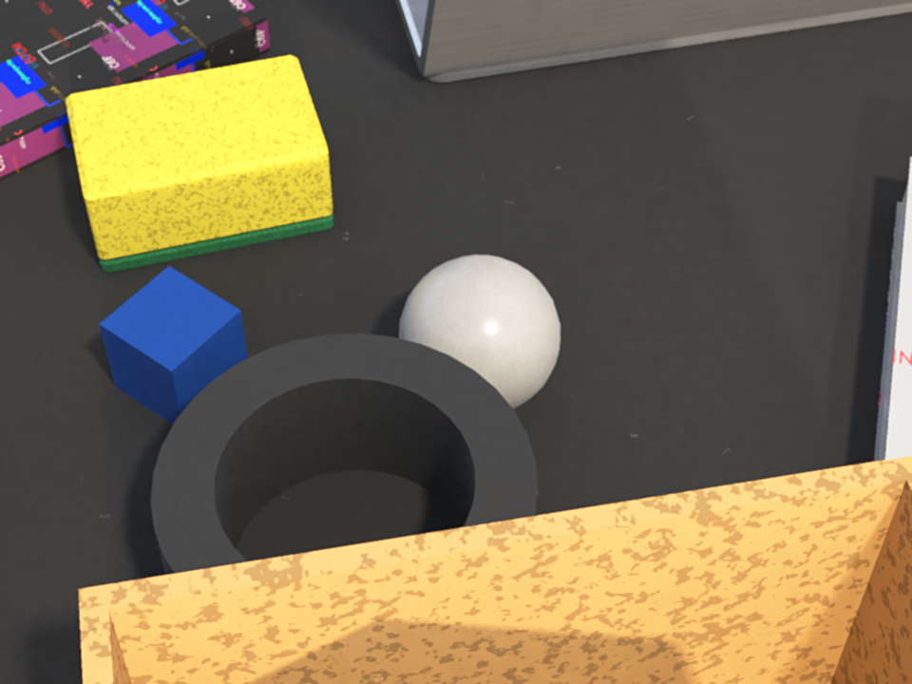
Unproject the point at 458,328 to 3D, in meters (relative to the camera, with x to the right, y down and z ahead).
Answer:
(0.001, -0.004, 0.507)

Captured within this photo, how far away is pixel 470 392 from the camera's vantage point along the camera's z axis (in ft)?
1.61

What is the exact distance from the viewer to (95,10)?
0.66m

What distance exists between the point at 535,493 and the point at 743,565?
0.276 ft

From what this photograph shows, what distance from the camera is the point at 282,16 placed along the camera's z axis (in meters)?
0.68

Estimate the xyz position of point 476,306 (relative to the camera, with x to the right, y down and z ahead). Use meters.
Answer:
(0.006, -0.011, 0.508)

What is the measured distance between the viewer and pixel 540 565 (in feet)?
1.25

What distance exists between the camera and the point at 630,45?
65.9cm

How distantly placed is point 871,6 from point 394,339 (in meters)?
0.29

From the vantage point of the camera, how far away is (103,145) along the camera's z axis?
1.874ft

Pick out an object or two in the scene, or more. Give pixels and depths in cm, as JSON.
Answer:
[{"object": "block", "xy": [172, 342], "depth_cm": 52.3}]

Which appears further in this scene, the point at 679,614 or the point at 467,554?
the point at 679,614

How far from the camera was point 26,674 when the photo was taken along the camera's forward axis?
0.48m

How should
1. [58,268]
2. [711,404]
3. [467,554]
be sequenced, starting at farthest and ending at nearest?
[58,268], [711,404], [467,554]

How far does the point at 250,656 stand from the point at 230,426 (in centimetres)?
10.9

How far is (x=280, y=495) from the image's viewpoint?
0.52 m

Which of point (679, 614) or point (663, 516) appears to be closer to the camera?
point (663, 516)
